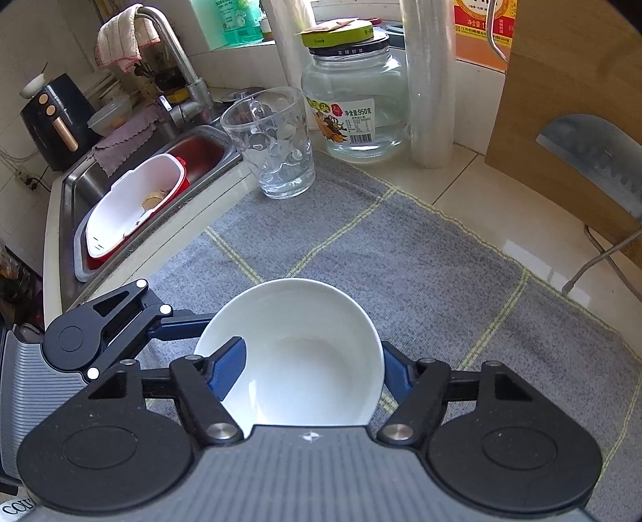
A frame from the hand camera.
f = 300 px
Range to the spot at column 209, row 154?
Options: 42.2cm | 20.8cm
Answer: 42.2cm
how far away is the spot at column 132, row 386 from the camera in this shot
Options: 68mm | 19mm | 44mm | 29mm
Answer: 68mm
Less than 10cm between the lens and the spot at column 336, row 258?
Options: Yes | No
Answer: No
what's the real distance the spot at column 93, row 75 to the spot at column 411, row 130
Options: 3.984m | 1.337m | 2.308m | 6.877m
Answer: 1.337m
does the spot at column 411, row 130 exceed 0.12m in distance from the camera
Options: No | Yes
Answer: Yes
